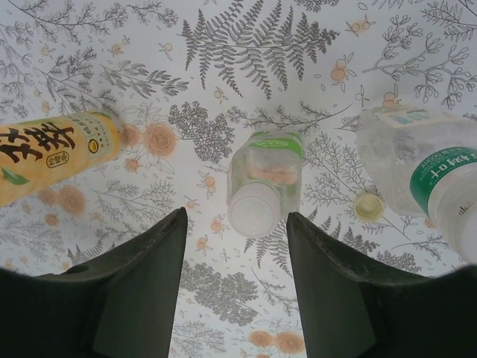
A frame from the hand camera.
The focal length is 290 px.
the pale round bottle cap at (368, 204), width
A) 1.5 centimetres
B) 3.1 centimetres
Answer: B
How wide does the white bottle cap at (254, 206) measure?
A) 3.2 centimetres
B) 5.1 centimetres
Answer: A
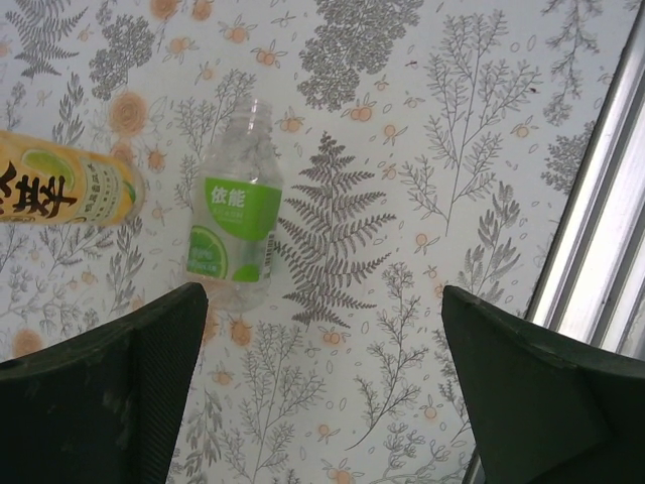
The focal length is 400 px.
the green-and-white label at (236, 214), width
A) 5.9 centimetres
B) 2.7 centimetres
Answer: A
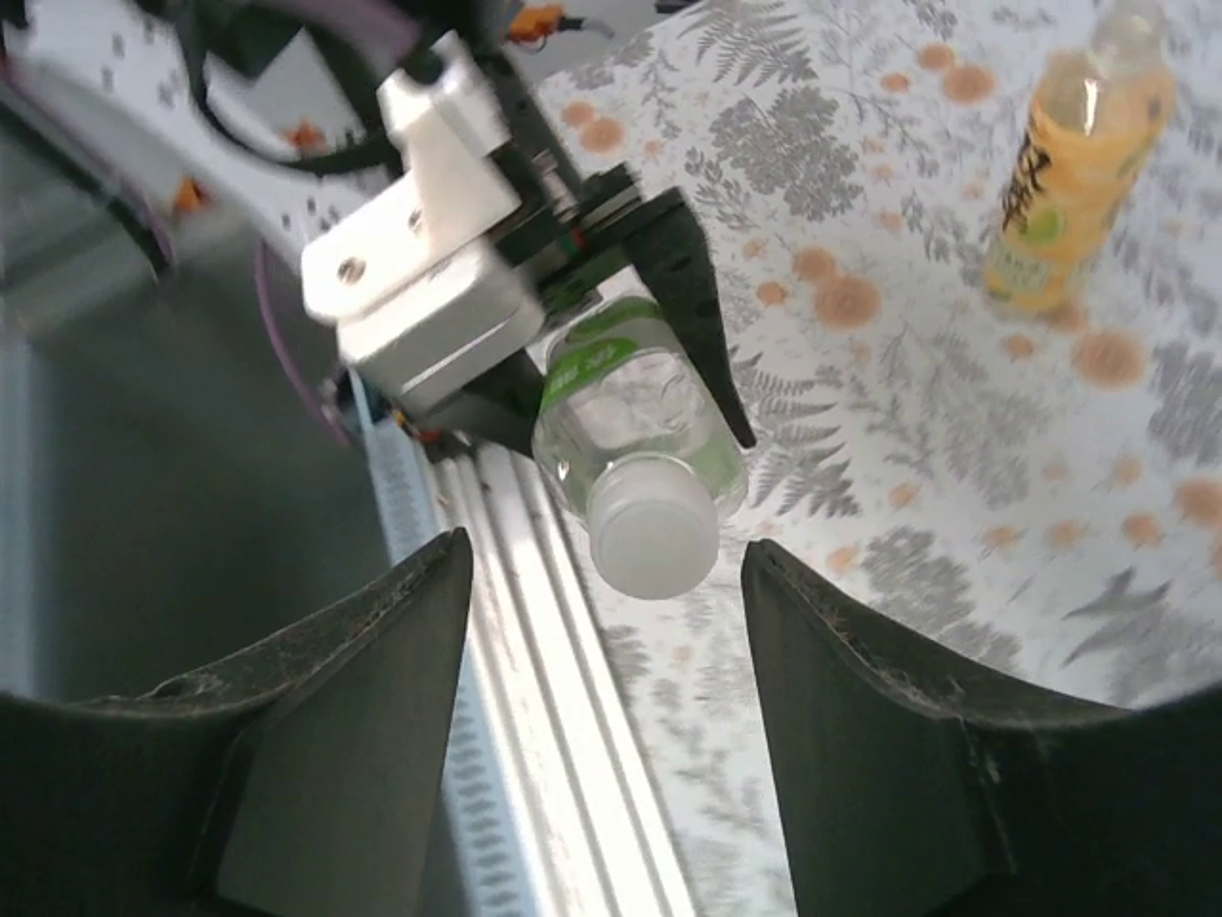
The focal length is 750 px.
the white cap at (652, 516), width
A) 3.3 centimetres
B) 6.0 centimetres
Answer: A
